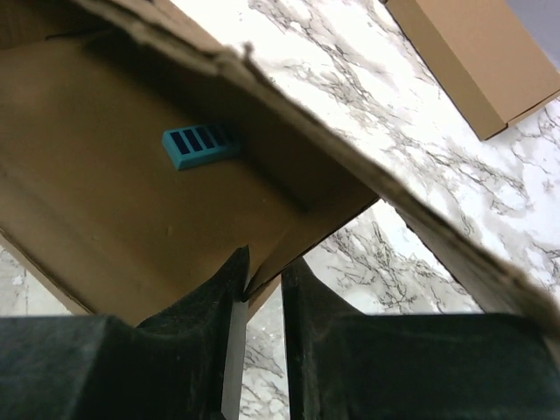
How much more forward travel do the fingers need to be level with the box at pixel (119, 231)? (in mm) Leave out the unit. 62
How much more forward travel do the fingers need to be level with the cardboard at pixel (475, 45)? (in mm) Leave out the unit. 300
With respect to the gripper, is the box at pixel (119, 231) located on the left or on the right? left
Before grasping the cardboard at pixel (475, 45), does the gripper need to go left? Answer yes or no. No
